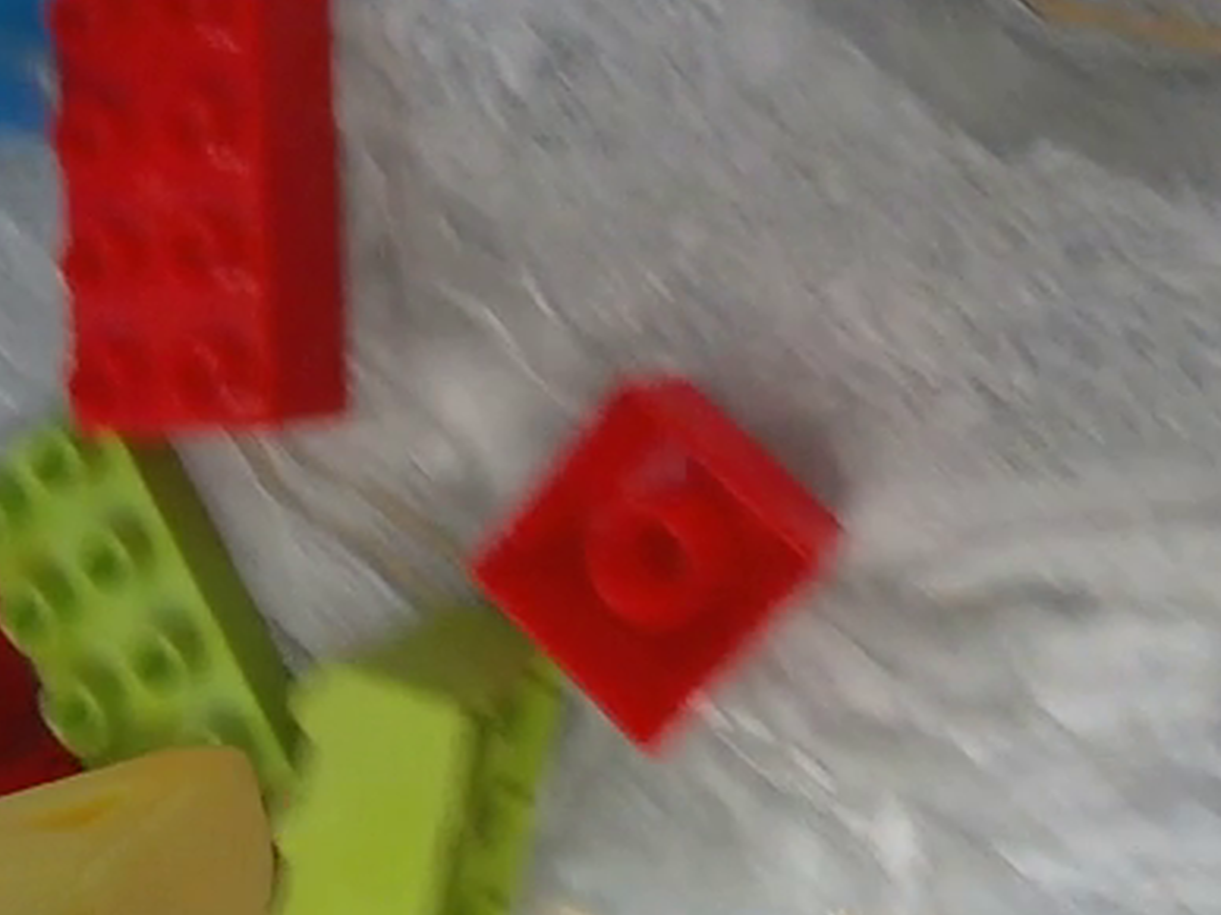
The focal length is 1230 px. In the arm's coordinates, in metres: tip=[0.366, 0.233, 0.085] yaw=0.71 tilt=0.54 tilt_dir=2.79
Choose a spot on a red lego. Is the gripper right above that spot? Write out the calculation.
Red lego: at (668, 536)
Where the gripper would land: (898, 616)
Gap right in the image ≈ -0.023 m
Gap up in the image ≈ 0.013 m
Image right, in the arm's axes = (cos(yaw), sin(yaw)) = (cos(0.71), sin(0.71)) = (0.758, 0.652)
Image up, in the arm's axes = (-sin(yaw), cos(yaw)) = (-0.652, 0.758)
Move = gap right · image right + gap up · image up = -0.023 · (0.758, 0.652) + 0.013 · (-0.652, 0.758) = (-0.026, -0.005) m
Goal = tip + move = (0.366, 0.233) + (-0.026, -0.005) = (0.340, 0.228) m
Length of the move = √((-0.026)² + (-0.005)²) = 0.026 m
Lined up (within 0.02 m)? 0.026 ≥ 0.02, so no
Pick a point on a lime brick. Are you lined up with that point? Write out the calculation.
Lime brick: at (140, 627)
Where the gripper would land: (898, 616)
Gap right in the image ≈ -0.107 m
Gap up in the image ≈ -0.003 m
Image right, in the arm's axes = (cos(yaw), sin(yaw)) = (cos(0.71), sin(0.71)) = (0.758, 0.652)
Image up, in the arm's axes = (-sin(yaw), cos(yaw)) = (-0.652, 0.758)
Move = gap right · image right + gap up · image up = -0.107 · (0.758, 0.652) + (-0.003) · (-0.652, 0.758) = (-0.079, -0.072) m
Goal = tip + move = (0.366, 0.233) + (-0.079, -0.072) = (0.287, 0.161) m
Length of the move = √((-0.079)² + (-0.072)²) = 0.107 m
Lined up (within 0.02 m)? 0.107 ≥ 0.02, so no
